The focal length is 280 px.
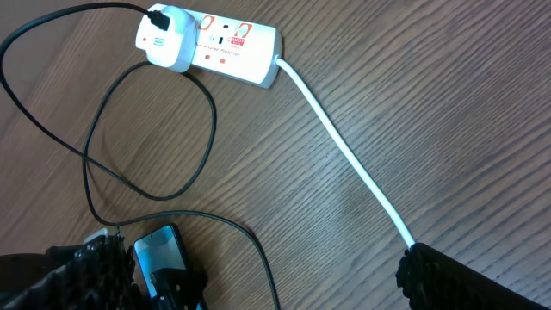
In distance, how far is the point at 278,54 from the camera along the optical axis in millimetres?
310

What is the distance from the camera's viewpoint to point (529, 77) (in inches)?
9.34

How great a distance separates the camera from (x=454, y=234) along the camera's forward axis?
252mm

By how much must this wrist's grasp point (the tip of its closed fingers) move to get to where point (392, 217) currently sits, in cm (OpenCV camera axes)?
(11.5, 2.6, 17.3)

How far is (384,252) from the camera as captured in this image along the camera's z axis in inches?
10.73

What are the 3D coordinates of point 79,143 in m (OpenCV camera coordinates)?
(-0.310, -0.017, 0.444)

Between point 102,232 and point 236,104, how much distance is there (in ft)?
0.679

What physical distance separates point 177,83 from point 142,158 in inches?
4.55

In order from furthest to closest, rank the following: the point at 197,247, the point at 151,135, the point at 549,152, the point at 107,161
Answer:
1. the point at 107,161
2. the point at 151,135
3. the point at 197,247
4. the point at 549,152

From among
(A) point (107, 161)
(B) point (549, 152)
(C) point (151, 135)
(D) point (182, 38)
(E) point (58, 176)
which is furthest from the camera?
(E) point (58, 176)

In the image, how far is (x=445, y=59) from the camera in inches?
10.29

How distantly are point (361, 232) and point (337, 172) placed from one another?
0.064 m

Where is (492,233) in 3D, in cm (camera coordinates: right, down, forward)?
(19.1, 7.0, 24.1)

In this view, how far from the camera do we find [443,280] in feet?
0.251

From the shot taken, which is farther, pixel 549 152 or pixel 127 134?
pixel 127 134

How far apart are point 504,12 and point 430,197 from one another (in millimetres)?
177

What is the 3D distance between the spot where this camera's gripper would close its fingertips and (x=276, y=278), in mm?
241

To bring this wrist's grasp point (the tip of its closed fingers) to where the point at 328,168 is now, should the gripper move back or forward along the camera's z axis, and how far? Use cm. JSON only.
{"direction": "forward", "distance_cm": 20.2}

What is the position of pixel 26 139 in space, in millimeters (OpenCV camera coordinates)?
(-443, -27, 497)

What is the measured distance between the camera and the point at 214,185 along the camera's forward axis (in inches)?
13.65

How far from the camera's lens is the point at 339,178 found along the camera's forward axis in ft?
0.957

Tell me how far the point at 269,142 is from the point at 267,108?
0.129 ft

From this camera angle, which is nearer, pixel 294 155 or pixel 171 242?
pixel 294 155

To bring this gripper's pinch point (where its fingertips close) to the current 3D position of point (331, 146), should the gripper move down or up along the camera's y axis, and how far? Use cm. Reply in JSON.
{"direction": "up", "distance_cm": 4.2}

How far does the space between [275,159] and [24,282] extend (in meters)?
0.229

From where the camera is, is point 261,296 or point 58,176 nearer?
point 261,296

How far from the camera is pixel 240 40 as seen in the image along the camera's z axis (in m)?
0.313
